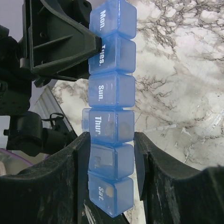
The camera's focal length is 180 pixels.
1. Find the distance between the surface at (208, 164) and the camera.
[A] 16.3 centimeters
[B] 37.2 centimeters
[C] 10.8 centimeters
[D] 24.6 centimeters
D
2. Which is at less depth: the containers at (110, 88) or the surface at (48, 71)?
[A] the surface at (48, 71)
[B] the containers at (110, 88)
B
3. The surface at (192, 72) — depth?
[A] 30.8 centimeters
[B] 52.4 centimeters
A
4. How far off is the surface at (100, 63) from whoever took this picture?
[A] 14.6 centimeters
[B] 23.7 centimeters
A
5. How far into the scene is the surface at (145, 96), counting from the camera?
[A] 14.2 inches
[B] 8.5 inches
A
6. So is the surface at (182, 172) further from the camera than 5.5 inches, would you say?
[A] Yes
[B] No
B
